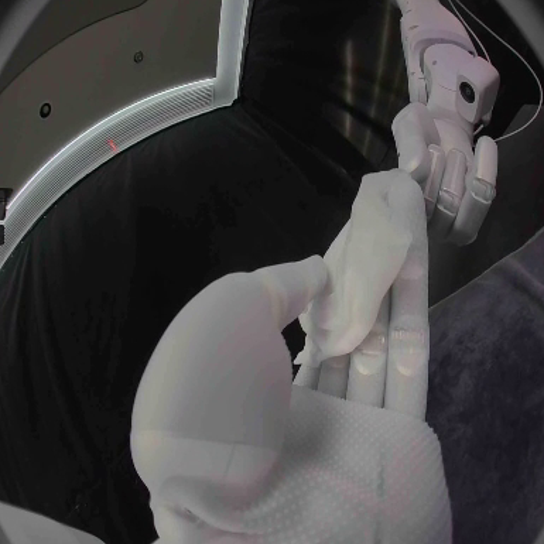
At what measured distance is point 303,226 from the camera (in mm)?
929

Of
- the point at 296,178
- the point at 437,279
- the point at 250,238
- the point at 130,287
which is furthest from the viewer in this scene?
the point at 296,178

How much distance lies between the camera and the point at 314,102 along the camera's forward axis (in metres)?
1.01

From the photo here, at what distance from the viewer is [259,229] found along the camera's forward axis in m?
0.87

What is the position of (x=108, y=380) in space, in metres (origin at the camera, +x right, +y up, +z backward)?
(-0.585, -0.288, -0.483)

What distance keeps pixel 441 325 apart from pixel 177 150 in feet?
4.23

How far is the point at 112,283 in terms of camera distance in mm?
618

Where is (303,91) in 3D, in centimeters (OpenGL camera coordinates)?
(18.7, 91.7, -101.5)

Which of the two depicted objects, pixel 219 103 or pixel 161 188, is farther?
pixel 219 103

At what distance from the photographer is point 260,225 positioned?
0.88m

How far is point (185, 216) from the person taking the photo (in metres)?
0.81

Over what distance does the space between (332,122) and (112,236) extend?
1.25m

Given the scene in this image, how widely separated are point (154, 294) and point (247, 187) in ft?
2.00

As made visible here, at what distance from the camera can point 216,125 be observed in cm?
116.7

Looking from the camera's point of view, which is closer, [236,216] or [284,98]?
[236,216]

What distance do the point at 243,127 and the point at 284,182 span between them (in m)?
0.52

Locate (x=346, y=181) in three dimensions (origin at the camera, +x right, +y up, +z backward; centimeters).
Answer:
(45.5, 45.6, -109.3)

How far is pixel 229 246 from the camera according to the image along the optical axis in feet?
2.63

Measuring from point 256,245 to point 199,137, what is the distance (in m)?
0.75

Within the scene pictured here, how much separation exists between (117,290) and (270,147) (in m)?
1.05

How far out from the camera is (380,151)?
87.1 centimetres

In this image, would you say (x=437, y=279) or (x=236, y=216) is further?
(x=236, y=216)

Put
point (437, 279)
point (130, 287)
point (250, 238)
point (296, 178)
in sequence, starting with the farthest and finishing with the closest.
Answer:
point (296, 178)
point (250, 238)
point (130, 287)
point (437, 279)
